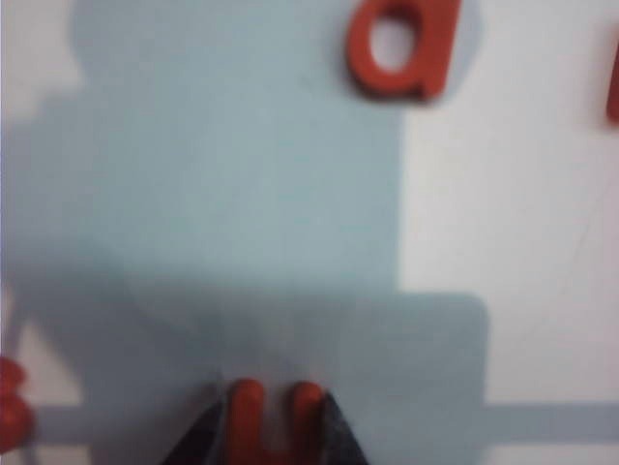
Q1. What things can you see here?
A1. A red letter a, a red U-like piece, dark gripper tips, parts of other red pieces at the edges, and a pale surface with a shadow.

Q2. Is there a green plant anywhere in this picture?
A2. No, there is no green plant in view.

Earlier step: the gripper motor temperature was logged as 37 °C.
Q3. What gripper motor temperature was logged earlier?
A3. 37 °C

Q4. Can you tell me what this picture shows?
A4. It is a blurry close-up of a pale surface with red letter-like pieces on it, a bluish-grey shadow across it, and dark gripper tips around a red U-like piece at the bottom.

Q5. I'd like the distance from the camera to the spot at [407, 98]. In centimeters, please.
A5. It's 9.4 centimetres away.

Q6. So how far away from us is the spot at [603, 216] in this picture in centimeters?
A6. Estimated at 10.0 centimetres.

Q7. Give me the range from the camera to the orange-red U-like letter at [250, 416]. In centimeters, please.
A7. Somewhere near 9.4 centimetres.

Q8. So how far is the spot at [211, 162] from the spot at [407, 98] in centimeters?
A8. Best guess: 4.5 centimetres.

